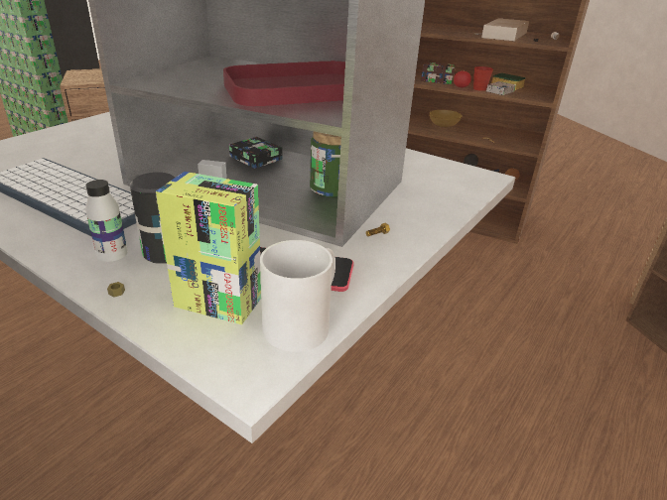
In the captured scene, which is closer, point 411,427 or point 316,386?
point 411,427

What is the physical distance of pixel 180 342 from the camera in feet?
1.972

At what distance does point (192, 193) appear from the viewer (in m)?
0.564

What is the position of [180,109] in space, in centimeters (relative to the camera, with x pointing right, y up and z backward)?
(-32.0, 29.2, -103.6)

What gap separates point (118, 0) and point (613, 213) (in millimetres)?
2471

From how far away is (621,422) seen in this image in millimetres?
1470

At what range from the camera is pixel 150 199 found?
0.680 m

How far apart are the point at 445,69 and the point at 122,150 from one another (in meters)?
1.592

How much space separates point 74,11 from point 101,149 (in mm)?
1614

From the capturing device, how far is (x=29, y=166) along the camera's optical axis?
3.224 feet

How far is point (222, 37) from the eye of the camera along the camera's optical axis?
1044mm

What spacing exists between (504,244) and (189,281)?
189.4 centimetres

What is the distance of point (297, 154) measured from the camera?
109.5 cm

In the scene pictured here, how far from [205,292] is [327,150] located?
364 mm

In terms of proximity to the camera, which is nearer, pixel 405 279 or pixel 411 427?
pixel 405 279

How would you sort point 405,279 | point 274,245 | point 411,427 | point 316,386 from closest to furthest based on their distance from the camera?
1. point 274,245
2. point 405,279
3. point 411,427
4. point 316,386

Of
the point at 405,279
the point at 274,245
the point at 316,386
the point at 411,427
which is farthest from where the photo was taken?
the point at 316,386

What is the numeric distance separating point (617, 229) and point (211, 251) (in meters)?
2.357

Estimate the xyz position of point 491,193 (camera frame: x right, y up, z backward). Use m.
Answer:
(0.303, 0.108, -0.994)

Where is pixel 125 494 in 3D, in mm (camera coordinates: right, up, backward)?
(-500, -588, -1188)

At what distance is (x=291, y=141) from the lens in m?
1.093

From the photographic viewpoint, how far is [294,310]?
1.854 ft
